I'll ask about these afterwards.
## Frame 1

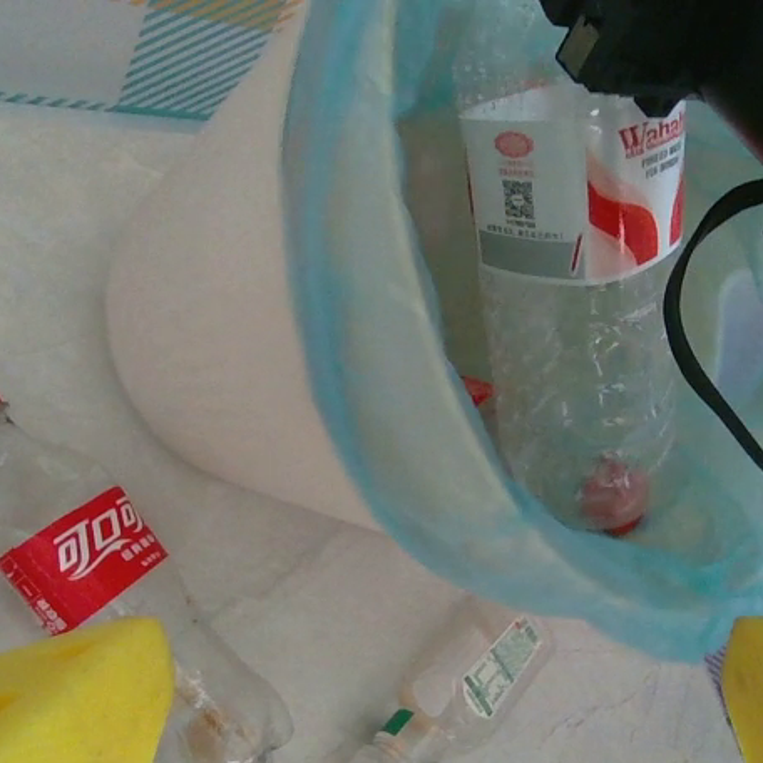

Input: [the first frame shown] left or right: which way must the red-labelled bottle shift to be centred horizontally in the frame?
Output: right
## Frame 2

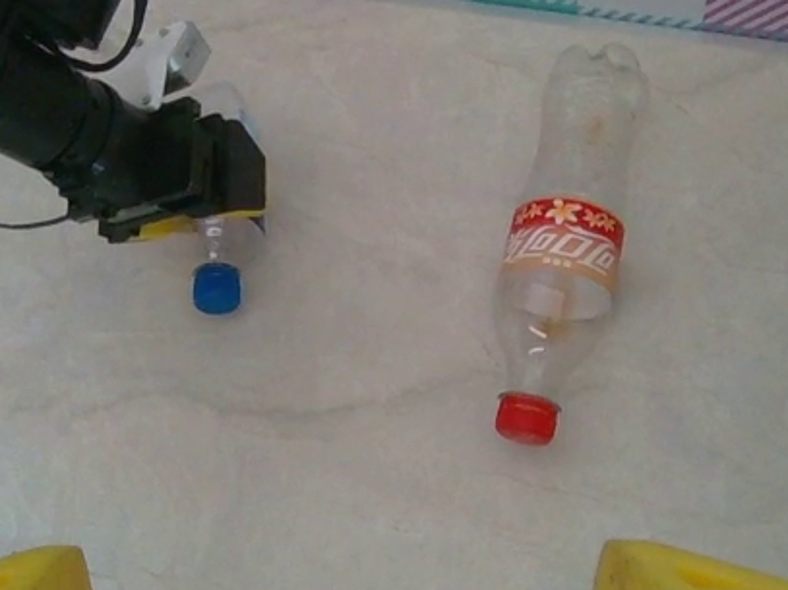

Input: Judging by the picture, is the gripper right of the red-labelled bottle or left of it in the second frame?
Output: left
